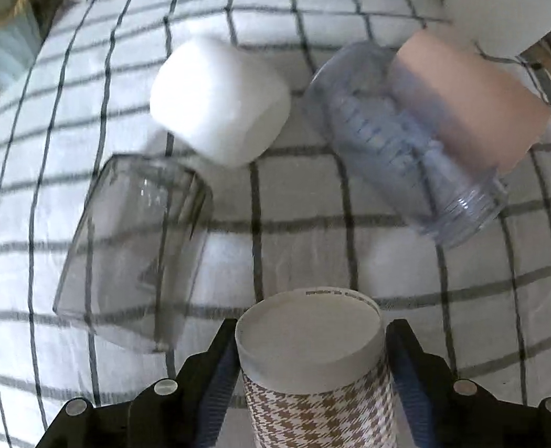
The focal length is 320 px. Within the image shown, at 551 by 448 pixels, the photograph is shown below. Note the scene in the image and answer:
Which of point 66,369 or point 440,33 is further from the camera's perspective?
point 440,33

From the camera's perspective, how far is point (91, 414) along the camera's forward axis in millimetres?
65

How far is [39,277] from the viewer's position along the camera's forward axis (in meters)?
0.191

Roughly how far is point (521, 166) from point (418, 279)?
5.54 inches

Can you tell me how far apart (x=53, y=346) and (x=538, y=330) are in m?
0.350

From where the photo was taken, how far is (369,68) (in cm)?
15.8

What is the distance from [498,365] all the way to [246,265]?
181 millimetres

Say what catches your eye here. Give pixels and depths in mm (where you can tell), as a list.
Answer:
- white cup [221, 106]: 160 mm
- smoky glass [139, 249]
- houndstooth paper cup [324, 408]: 85 mm
- checked cloth [424, 318]: 176 mm
- clear plastic jar [403, 144]

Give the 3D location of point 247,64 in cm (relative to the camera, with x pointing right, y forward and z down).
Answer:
(-1.7, 16.3, -8.8)

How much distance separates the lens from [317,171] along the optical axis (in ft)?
0.674

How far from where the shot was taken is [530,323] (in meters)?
0.169

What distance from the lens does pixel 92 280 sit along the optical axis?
13.9 centimetres

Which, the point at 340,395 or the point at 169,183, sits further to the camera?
the point at 169,183

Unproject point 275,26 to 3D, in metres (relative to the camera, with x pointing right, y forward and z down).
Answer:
(-0.005, 0.247, -0.174)

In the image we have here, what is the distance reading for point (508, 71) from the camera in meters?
0.237

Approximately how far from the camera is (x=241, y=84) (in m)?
0.159

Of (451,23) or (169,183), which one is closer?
(169,183)

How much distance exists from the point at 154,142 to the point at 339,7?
21.4cm
